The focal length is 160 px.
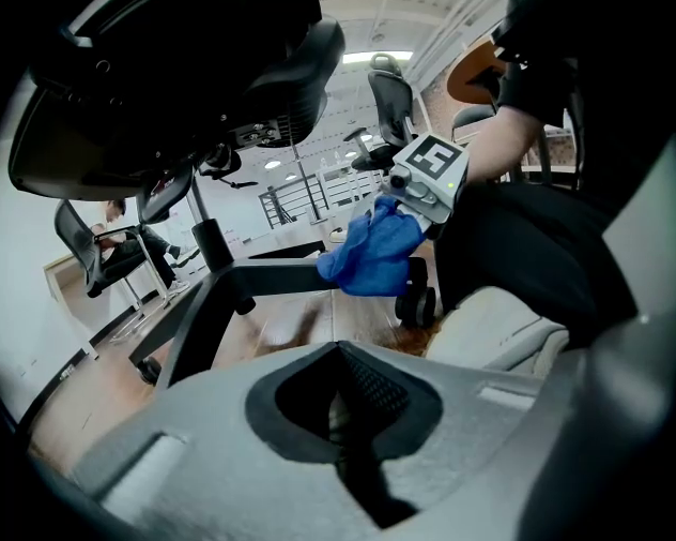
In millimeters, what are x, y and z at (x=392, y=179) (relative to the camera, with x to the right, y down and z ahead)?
(68, -113, 178)

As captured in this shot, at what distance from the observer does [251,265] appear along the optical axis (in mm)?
220

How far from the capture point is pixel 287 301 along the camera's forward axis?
417 mm

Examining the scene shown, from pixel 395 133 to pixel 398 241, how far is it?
106.1cm

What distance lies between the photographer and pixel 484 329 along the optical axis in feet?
0.287

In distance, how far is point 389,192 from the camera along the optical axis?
0.194 metres

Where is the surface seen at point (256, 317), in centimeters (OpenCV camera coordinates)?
(-21.2, 12.4, 38.7)

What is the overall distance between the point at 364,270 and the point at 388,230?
0.162ft

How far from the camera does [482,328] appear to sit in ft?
0.291

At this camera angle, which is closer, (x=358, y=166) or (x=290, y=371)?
(x=290, y=371)

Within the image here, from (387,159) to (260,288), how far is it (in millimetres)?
1100

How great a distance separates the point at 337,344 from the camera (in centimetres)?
10.2

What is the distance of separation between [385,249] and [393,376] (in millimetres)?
120

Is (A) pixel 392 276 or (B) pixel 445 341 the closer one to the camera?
(B) pixel 445 341

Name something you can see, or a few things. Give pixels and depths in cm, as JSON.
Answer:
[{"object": "cloth", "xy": [371, 252], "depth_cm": 16.5}]

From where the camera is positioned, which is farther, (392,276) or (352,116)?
(352,116)

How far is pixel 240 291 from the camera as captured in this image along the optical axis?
0.774 ft

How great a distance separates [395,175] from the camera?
0.174 meters
